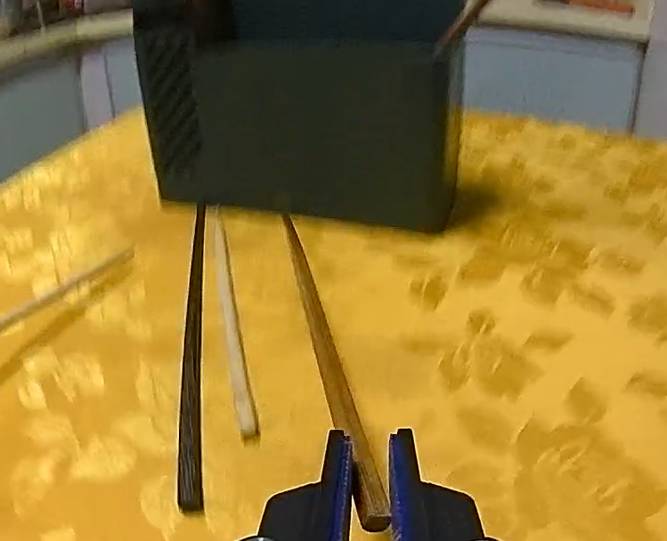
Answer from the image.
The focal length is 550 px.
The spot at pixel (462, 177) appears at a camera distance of 0.41 meters.
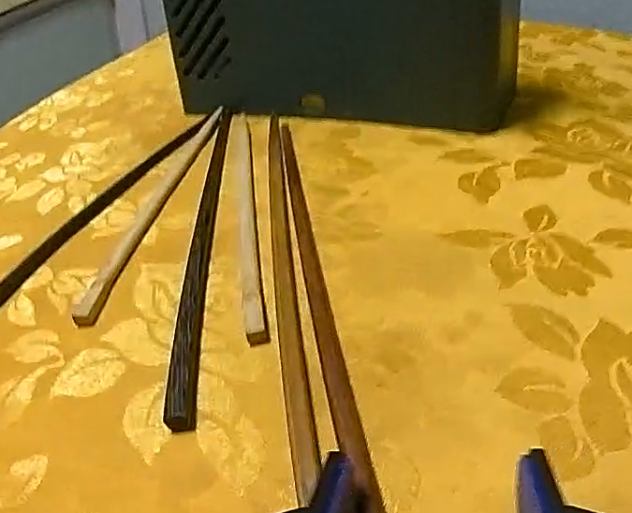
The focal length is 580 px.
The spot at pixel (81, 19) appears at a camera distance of 1.07 meters.
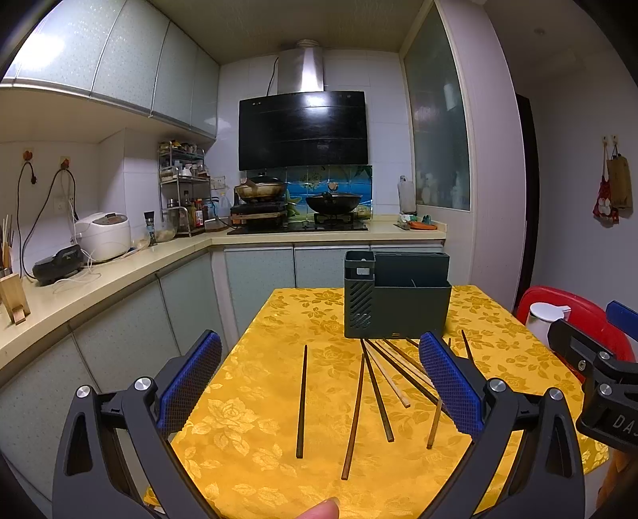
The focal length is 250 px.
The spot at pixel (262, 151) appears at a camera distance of 1.44 meters.
